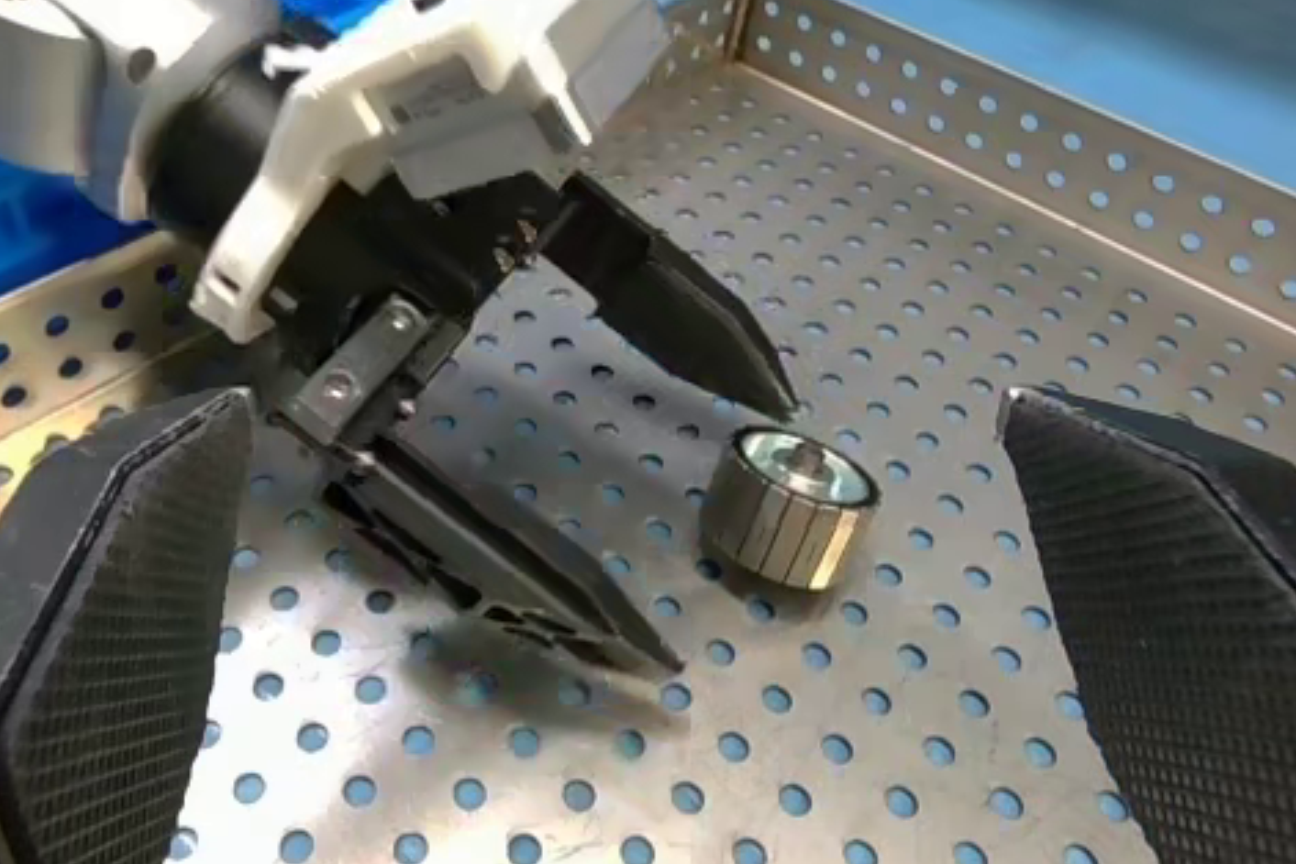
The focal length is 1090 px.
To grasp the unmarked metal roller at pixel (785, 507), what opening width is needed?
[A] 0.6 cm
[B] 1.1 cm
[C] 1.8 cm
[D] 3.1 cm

[D]

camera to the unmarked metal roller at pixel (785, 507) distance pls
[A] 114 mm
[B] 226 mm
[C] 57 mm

[B]

